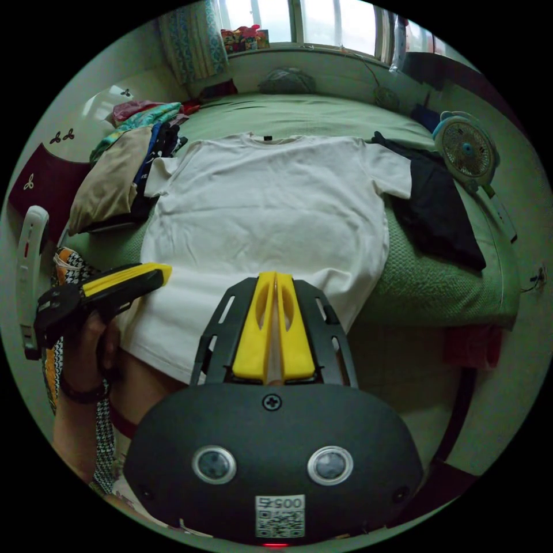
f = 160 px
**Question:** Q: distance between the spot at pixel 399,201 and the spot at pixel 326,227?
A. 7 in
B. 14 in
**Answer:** A. 7 in

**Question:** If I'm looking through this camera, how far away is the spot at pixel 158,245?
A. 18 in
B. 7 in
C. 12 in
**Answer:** C. 12 in

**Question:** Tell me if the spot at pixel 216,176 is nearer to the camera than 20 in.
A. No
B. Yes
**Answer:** B. Yes

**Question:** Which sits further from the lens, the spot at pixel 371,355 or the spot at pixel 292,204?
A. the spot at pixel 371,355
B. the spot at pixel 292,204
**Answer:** A. the spot at pixel 371,355

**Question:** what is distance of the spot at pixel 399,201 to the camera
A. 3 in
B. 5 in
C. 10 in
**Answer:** C. 10 in

